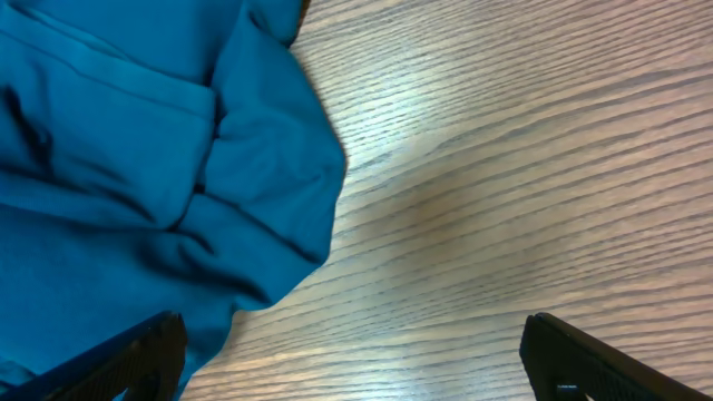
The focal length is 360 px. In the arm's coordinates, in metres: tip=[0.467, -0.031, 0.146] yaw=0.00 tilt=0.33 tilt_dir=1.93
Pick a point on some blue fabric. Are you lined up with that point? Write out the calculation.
Blue fabric: pixel (172, 157)
Going straight down, the gripper lands at: (381, 223)
Error right in the picture ≈ -0.146 m
Error up in the picture ≈ 0.044 m
Picture right, in the arm's axes = (cos(yaw), sin(yaw)) = (cos(0.00), sin(0.00)) = (1.000, 0.000)
Picture up, in the arm's axes = (-sin(yaw), cos(yaw)) = (0.000, 1.000)
Move = error right · picture right + error up · picture up = -0.146 · (1.000, 0.000) + 0.044 · (0.000, 1.000) = (-0.146, 0.044) m
Goal = tip + move = (0.467, -0.031) + (-0.146, 0.044) = (0.321, 0.013) m
Length of the move = √((-0.146)² + 0.044²) = 0.152 m
Lined up (within 0.02 m)? 0.152 ≥ 0.02, so no
